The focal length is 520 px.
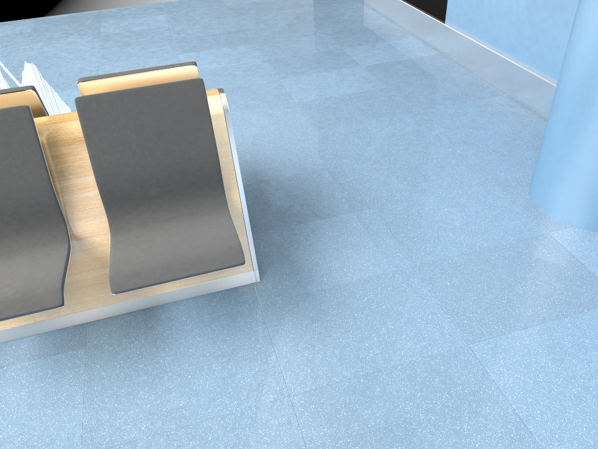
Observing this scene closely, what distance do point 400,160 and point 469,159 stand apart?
0.41 metres

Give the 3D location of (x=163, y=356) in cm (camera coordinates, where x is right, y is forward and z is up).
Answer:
(-55, 208, -53)

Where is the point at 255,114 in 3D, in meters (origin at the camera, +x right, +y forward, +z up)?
(-0.32, 3.82, 0.81)

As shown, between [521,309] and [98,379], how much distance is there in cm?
174

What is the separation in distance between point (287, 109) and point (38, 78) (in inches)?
65.5

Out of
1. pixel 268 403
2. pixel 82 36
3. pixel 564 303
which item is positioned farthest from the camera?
pixel 82 36

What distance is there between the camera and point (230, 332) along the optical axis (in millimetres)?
2164

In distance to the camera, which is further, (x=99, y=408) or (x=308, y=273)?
(x=308, y=273)

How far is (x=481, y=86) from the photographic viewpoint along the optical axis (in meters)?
4.01

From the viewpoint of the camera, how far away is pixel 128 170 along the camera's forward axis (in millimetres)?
2057

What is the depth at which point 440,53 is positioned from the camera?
4.62m

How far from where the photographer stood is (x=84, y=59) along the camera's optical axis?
4.95 metres

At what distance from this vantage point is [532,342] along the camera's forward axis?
2048mm

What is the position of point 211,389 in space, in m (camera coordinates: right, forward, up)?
(-0.33, 1.95, -0.62)

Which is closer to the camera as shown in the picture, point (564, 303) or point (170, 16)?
point (564, 303)

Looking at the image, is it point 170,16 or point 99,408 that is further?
point 170,16

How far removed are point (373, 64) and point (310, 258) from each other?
2.59m

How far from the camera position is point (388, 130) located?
11.5 feet

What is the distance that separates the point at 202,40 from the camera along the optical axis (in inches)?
207

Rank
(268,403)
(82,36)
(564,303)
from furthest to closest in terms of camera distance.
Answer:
(82,36) > (564,303) > (268,403)

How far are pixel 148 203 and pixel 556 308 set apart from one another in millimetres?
1765

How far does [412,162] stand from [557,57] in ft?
3.97

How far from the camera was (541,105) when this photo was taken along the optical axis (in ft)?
11.6
